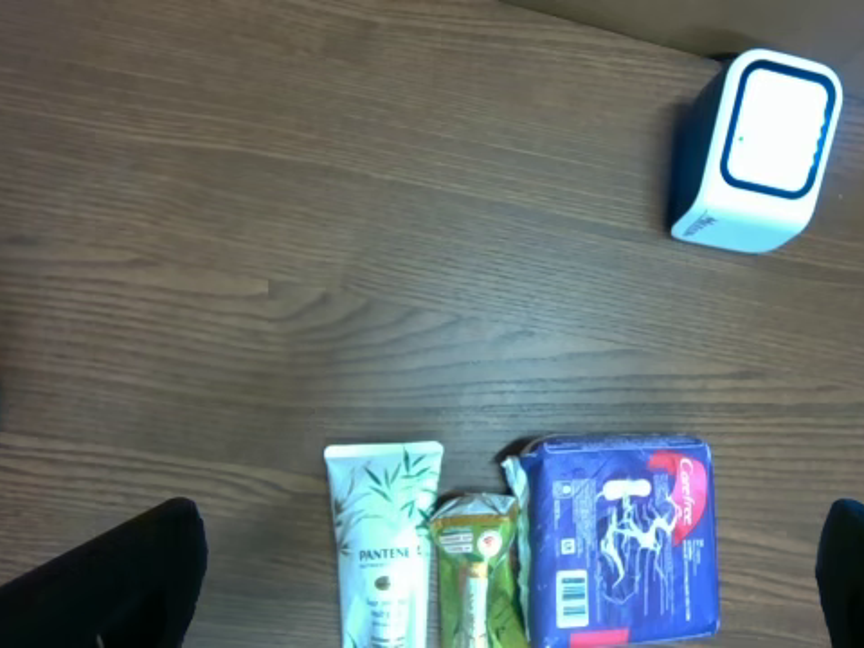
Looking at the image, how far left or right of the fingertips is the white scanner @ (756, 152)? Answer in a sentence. The off-center distance of the white scanner @ (756, 152) from the gripper centerline is 17.7 centimetres right.
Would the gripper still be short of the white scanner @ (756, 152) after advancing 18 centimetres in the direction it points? Yep
